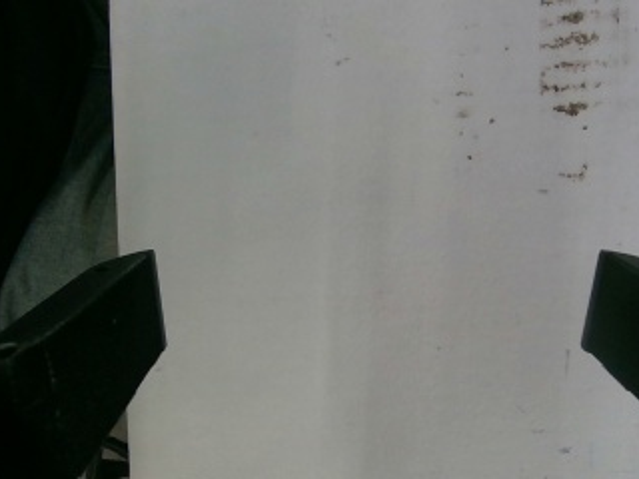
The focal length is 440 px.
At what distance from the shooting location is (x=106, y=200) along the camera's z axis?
32.5cm

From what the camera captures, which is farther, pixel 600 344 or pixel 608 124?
pixel 608 124

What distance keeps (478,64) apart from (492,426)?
0.619 feet

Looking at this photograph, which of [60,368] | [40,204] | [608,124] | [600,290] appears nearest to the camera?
[60,368]

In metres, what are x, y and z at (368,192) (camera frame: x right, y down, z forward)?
(0.026, -0.024, 0.225)

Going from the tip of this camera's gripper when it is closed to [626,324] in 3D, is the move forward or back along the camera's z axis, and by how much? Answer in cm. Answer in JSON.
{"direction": "back", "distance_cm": 2.6}

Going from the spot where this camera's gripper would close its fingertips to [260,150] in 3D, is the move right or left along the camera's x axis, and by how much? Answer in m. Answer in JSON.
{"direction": "left", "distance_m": 0.042}

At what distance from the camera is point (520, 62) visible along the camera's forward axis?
0.709 ft

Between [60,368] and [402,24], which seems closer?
[60,368]

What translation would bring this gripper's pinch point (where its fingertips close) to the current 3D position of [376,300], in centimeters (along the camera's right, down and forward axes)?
(1.8, 2.6, 11.6)

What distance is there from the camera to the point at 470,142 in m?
0.220

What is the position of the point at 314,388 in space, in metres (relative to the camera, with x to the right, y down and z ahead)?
(-0.003, 0.080, 0.233)

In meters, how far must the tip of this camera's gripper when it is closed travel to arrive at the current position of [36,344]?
0.073

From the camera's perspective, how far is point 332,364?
0.759 feet

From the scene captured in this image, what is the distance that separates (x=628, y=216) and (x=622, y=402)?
9.7cm

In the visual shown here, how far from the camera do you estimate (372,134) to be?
0.223m

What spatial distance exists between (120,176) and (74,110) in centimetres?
12.6

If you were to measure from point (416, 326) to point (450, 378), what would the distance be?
0.109 ft

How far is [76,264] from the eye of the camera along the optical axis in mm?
319

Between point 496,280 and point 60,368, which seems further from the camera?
point 496,280

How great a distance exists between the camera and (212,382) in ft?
0.777

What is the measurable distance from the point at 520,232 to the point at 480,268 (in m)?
0.027

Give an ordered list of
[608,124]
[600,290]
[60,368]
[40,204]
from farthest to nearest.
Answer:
[40,204] → [608,124] → [600,290] → [60,368]

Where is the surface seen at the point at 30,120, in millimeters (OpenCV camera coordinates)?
(-194, -80, 294)

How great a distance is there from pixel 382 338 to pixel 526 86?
14.9 cm

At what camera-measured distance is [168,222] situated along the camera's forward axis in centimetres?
23.4

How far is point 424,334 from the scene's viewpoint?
0.745 ft
